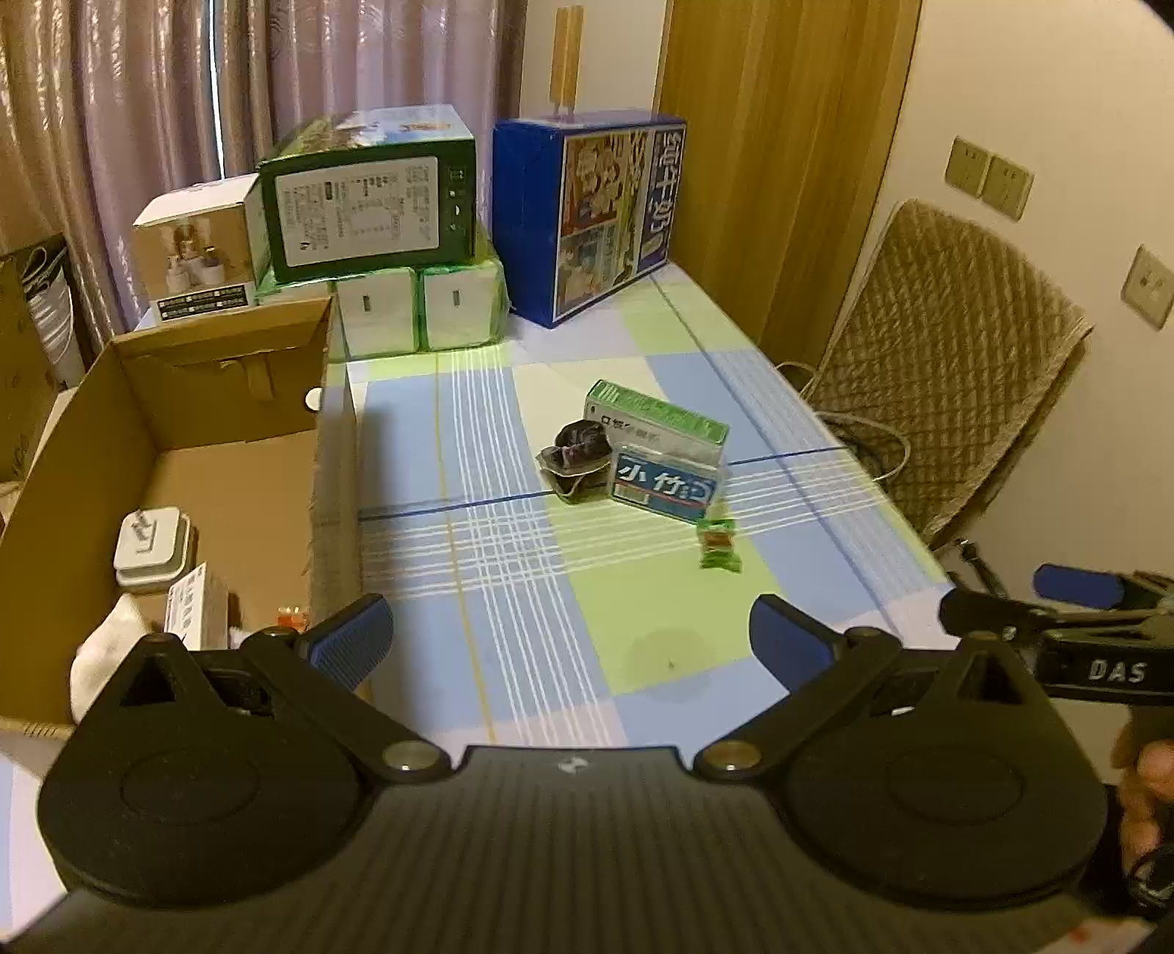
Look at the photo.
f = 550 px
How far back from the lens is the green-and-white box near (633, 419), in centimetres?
42.7 centimetres
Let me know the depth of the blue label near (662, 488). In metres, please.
0.410 metres
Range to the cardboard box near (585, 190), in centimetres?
53.2 centimetres
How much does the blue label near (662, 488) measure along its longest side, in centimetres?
7.5 centimetres
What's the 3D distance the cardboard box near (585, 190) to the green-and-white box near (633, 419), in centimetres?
28.0 centimetres
